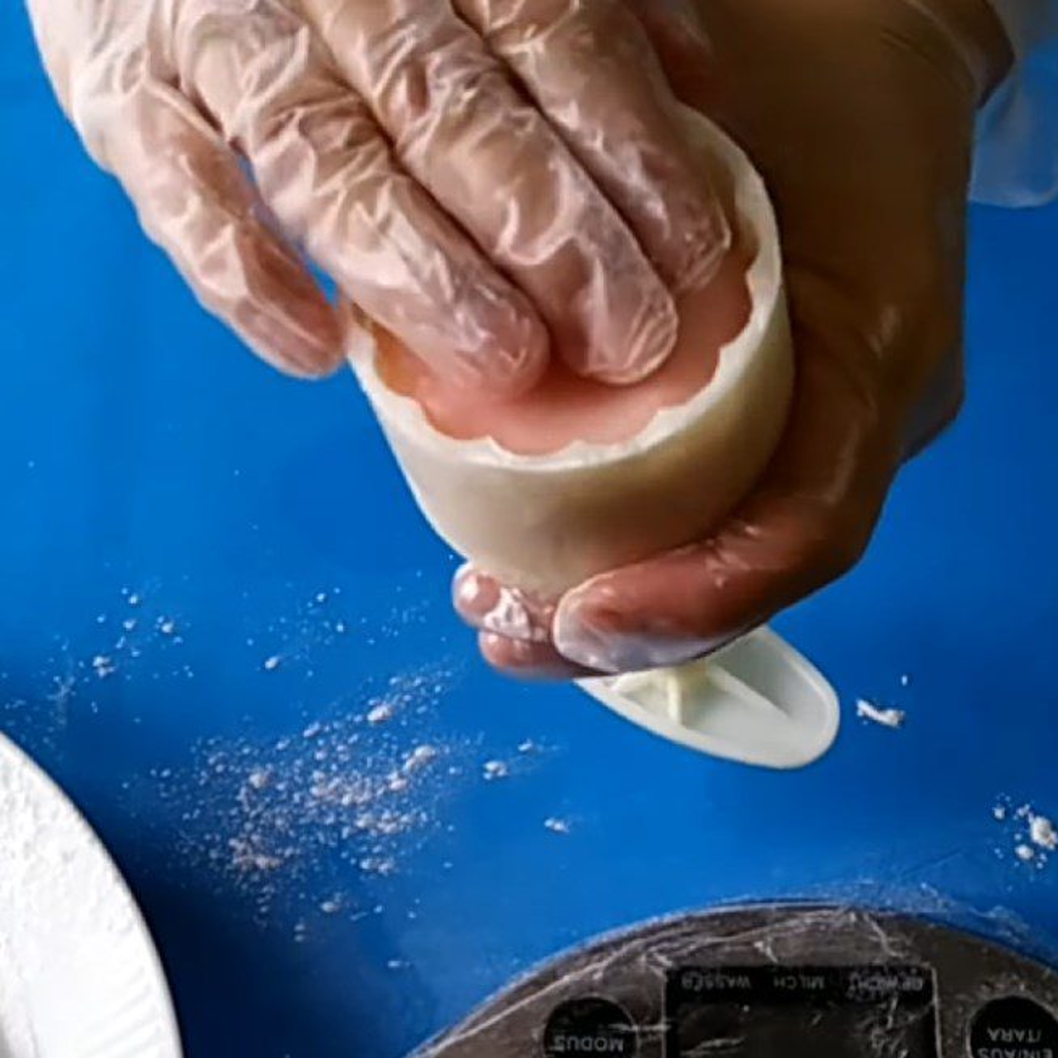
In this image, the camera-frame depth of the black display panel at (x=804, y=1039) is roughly 576 millimeters.
